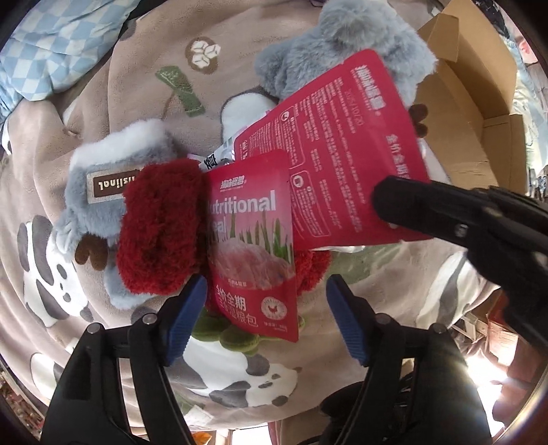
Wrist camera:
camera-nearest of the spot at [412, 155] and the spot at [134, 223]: the spot at [412, 155]
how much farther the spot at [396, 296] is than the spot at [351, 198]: 18.9 centimeters
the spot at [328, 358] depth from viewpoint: 25.9 centimeters
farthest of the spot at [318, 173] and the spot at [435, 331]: the spot at [318, 173]
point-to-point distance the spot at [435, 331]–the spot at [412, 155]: 7.8 centimeters
